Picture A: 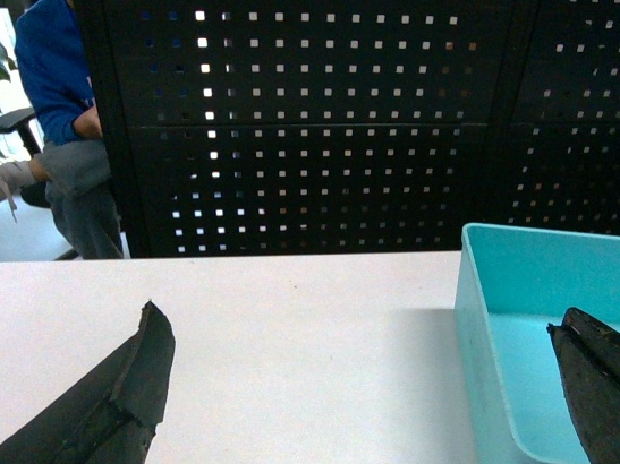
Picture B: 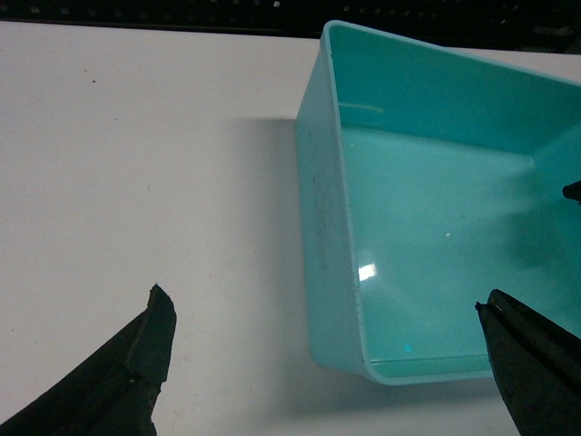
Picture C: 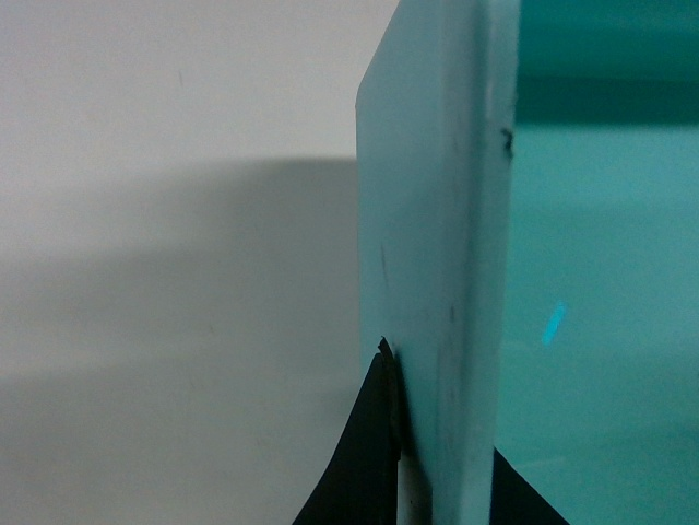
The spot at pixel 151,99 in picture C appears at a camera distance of 196 millimeters.
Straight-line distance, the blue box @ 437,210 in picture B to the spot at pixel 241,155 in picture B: 192 millimeters.
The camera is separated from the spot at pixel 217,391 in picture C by 210 millimeters.
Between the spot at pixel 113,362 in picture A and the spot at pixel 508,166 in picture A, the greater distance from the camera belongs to the spot at pixel 508,166 in picture A.
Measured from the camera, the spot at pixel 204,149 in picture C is 201 millimeters away.
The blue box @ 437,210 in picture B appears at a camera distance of 354 millimeters.
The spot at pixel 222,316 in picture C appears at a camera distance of 208 millimeters.
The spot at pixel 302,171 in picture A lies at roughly 791 millimeters from the camera.
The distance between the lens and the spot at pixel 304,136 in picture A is 755 millimeters.
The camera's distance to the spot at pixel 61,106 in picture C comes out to 190 millimeters.
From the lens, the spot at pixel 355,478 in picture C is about 65 millimeters away.
